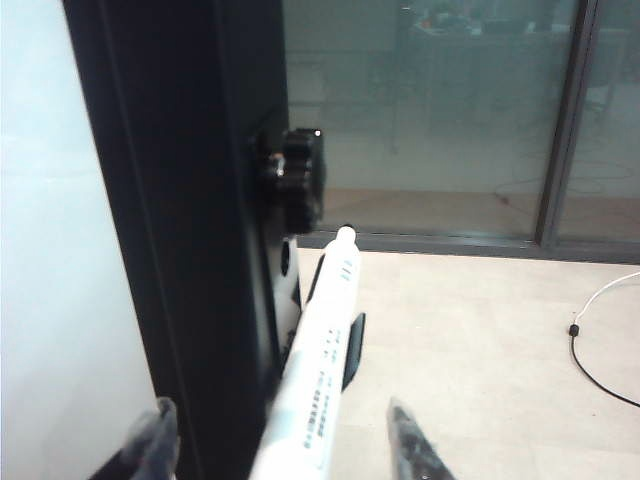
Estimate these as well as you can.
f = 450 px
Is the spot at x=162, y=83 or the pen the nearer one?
The spot at x=162, y=83
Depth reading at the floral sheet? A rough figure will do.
This photo doesn't show any floral sheet.
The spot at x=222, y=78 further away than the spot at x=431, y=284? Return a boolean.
False
